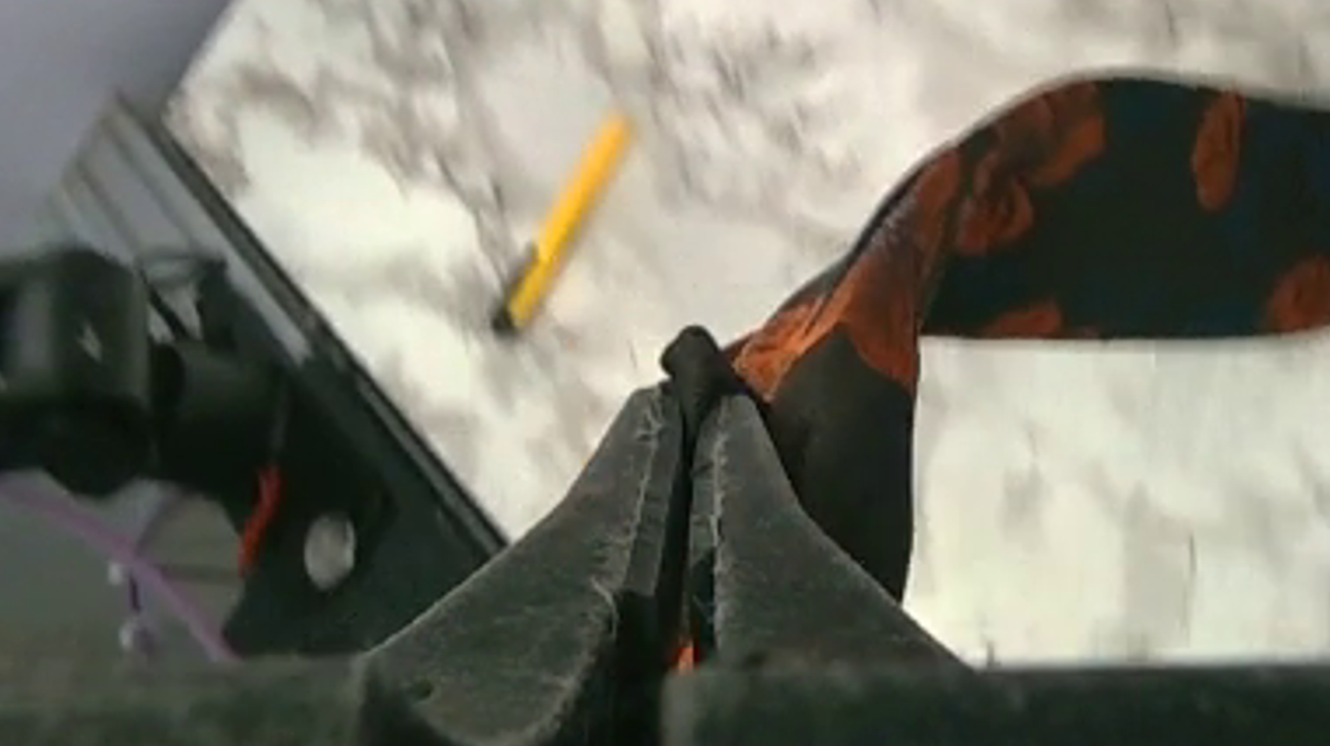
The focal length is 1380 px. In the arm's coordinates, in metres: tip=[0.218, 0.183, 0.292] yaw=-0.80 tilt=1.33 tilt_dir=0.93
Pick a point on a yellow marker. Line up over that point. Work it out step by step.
Yellow marker: pixel (533, 271)
Going straight down, the gripper lands at: (1324, 661)
Error right in the picture ≈ -0.281 m
Error up in the picture ≈ 0.177 m
Picture right, in the arm's axes = (cos(yaw), sin(yaw)) = (cos(-0.80), sin(-0.80)) = (0.697, -0.717)
Picture up, in the arm's axes = (-sin(yaw), cos(yaw)) = (0.717, 0.697)
Move = error right * picture right + error up * picture up = -0.281 * (0.697, -0.717) + 0.177 * (0.717, 0.697) = (-0.069, 0.325) m
New position = tip + move = (0.218, 0.183) + (-0.069, 0.325) = (0.149, 0.508) m
Length of the move = sqrt((-0.069)^2 + 0.325^2) = 0.332 m
Lined up already (within 0.02 m)? 0.332 >= 0.02, so no
